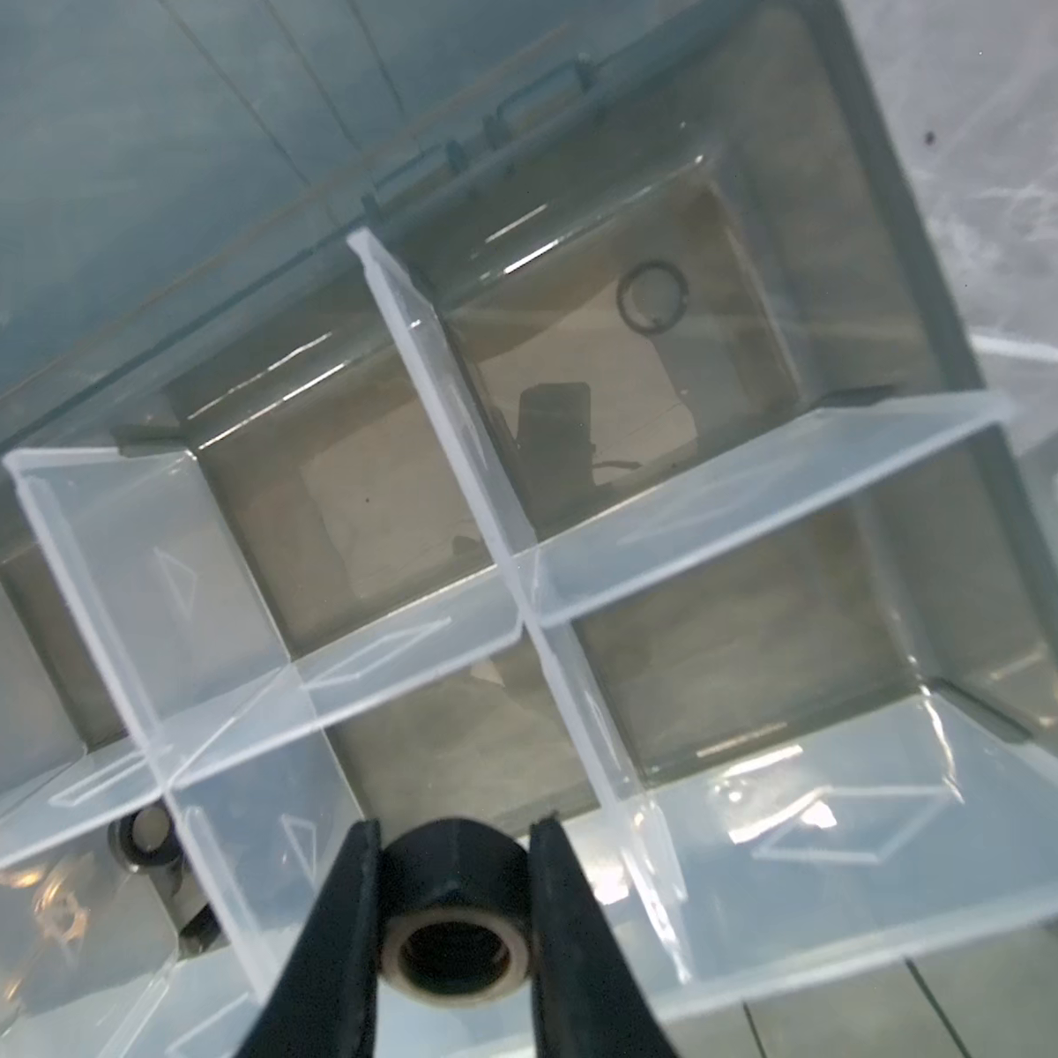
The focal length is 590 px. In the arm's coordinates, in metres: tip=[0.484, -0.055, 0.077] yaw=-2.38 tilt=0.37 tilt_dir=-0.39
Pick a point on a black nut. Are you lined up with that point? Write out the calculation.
Black nut: at (454, 872)
Going straight down, the gripper lands at: (463, 857)
Gap right in the image: about 0.001 m
Gap up in the image: about 0.009 m, ignoring height (the point only appears below the landing spot because of the viewpoint)
Image right, in the arm's axes = (cos(yaw), sin(yaw)) = (cos(-2.38), sin(-2.38)) = (-0.724, -0.690)
Image up, in the arm's axes = (-sin(yaw), cos(yaw)) = (0.690, -0.724)
Move = gap right * image right + gap up * image up = 0.001 * (-0.724, -0.690) + 0.009 * (0.690, -0.724) = (0.005, -0.007) m
New position = tip + move = (0.484, -0.055) + (0.005, -0.007) = (0.489, -0.062) m
Length of the move = sqrt(0.005^2 + (-0.007)^2) = 0.009 m
Lined up (within 0.02 m)? 0.009 < 0.02, so yes
